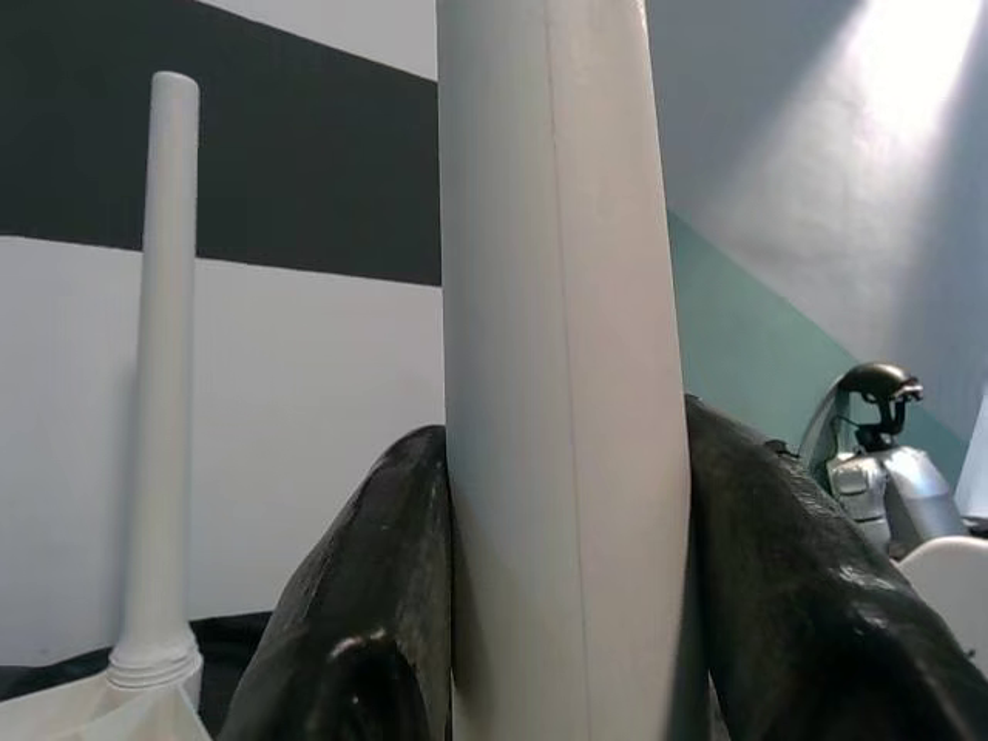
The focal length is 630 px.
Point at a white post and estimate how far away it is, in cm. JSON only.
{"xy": [571, 471], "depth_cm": 7.2}
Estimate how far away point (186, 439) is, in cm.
40.5
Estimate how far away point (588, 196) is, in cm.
7.7
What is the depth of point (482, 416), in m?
0.077
